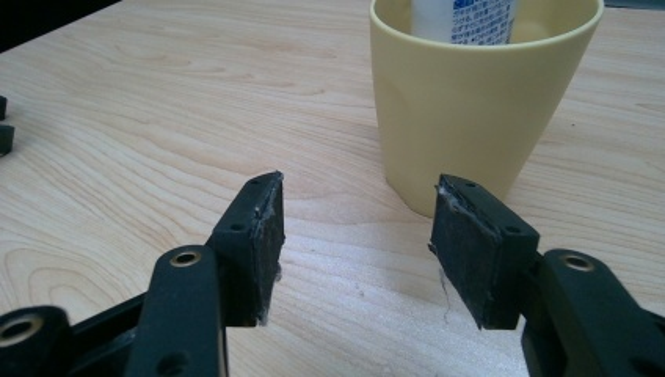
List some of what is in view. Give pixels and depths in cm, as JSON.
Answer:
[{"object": "mug", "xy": [471, 101], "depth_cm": 12.4}]

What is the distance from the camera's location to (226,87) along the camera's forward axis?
0.314m

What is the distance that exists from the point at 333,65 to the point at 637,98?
23.4 cm

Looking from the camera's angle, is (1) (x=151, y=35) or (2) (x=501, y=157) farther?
(1) (x=151, y=35)

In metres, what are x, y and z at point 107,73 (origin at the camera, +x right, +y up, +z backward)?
(-0.242, 0.126, -0.365)

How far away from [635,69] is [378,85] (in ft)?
0.798

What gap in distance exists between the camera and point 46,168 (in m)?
0.262

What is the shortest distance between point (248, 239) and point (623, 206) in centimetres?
20.3

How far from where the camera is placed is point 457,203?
92mm

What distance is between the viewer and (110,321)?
64 millimetres

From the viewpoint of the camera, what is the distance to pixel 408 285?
0.538 feet

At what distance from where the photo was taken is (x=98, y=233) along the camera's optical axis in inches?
8.27

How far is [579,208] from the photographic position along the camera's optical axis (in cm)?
18.2

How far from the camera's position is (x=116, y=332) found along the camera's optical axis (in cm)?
6.5

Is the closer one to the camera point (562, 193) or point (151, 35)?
point (562, 193)

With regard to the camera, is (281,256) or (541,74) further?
(281,256)

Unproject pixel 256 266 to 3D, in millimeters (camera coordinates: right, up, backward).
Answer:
(-17, -17, -76)

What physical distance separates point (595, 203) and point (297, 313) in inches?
6.64
